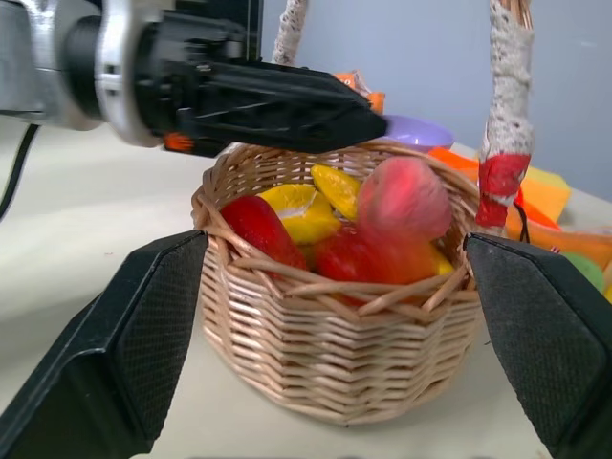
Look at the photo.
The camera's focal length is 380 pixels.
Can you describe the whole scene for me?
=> A woven basket holding red and yellow fruit-like items stands on a pale table, with its handle wrapped in whitish material. Two dark gripper fingers come in from the lower corners, and a black and grey robot gripper reaches in from the upper left. Brightly coloured items in orange, purple, yellow and green lie behind the basket.
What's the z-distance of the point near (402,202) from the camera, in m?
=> 0.236 m
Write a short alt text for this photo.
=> A wicker basket of red and yellow toy-like fruit sits on a white table, with a robot gripper in view.
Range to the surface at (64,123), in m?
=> 0.173 m
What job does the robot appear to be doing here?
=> Handling a basket of fruit-like items
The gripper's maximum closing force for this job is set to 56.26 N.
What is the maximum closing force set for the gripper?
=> The maximum closing force is set to 56.26 N.
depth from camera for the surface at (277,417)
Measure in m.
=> 0.209 m
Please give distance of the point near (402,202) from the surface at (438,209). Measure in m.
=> 0.024 m
